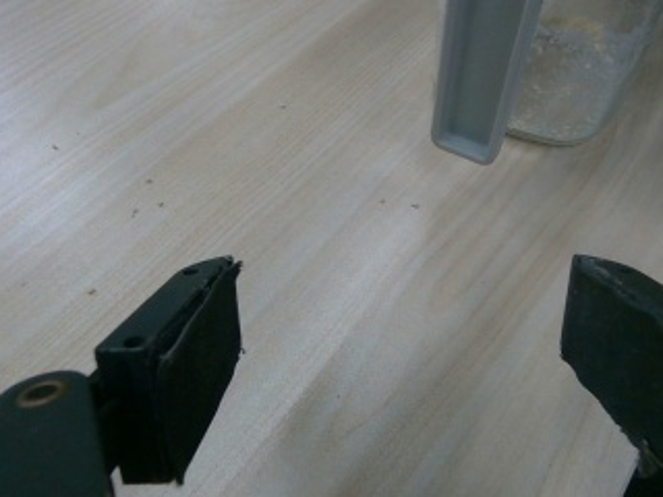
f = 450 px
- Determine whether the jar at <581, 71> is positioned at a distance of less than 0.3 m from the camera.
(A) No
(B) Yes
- B
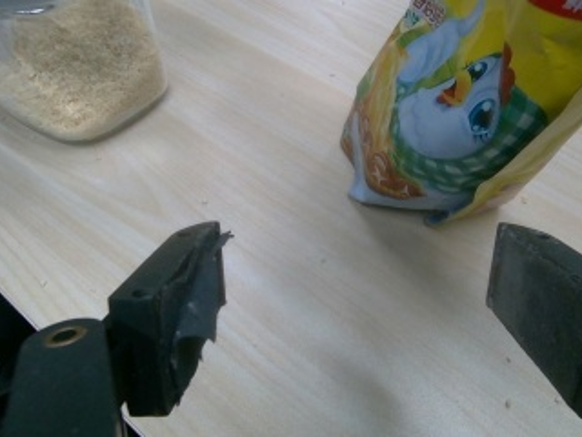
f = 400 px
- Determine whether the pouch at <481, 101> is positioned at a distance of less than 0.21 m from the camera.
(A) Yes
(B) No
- A
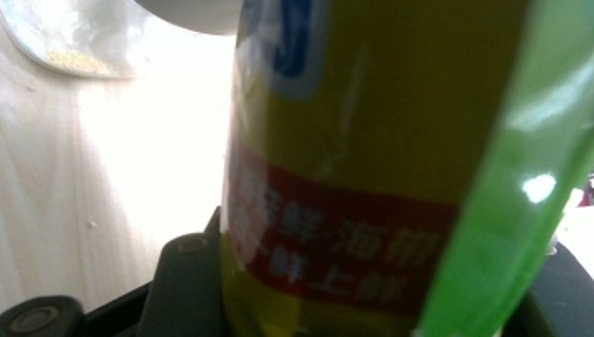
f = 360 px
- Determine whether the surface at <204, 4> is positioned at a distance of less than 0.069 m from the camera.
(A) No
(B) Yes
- A
